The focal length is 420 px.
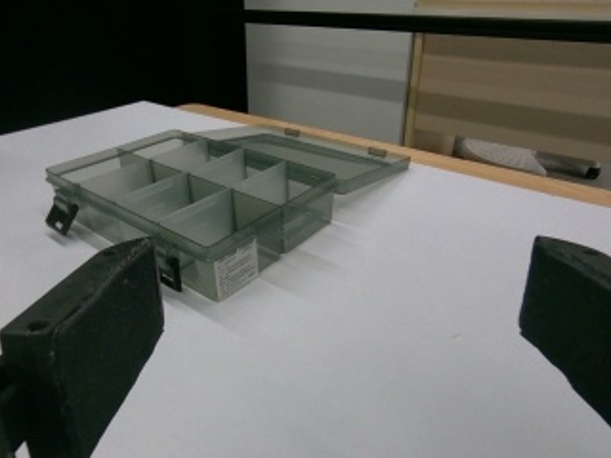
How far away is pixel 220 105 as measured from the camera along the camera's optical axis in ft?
4.725

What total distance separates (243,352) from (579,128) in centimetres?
131.5

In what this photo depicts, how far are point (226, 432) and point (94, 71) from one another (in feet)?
3.657

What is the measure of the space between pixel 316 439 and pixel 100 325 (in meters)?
0.131

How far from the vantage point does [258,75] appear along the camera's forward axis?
177.0cm

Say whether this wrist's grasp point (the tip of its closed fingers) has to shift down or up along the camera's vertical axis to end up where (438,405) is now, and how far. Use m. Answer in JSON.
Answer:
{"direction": "down", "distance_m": 0.071}

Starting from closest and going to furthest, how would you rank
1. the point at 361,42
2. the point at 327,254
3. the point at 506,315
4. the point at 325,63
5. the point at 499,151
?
the point at 506,315
the point at 327,254
the point at 361,42
the point at 325,63
the point at 499,151

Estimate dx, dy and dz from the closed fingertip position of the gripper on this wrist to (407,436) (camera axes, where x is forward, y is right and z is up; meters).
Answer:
(0.061, 0.034, -0.079)

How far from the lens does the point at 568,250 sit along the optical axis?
78mm

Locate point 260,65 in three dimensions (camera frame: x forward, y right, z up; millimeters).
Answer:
(1738, -188, 686)

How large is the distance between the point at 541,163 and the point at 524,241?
171.7 centimetres

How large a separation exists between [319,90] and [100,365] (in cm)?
165.3

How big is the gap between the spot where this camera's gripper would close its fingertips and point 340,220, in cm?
22.5

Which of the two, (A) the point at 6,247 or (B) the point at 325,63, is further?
(B) the point at 325,63

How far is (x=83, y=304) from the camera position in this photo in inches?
2.64

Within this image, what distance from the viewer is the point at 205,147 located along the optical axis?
0.384 metres

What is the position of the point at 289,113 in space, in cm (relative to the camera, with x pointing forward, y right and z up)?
(175.0, -6.8, 48.8)

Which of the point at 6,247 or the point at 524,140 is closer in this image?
the point at 6,247

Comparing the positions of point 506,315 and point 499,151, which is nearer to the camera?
point 506,315

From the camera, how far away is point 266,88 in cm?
177.0

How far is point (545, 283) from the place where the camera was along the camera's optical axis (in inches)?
3.17

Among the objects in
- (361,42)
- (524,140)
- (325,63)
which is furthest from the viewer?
(325,63)

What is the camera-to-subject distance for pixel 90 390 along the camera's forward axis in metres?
0.068

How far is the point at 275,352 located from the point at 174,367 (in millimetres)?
51

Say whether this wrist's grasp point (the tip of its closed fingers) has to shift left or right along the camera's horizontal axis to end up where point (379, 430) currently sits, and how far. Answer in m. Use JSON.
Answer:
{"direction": "right", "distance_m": 0.023}

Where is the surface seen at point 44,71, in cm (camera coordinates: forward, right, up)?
(94.7, -60.1, 36.4)

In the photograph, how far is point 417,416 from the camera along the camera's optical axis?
18.1 cm
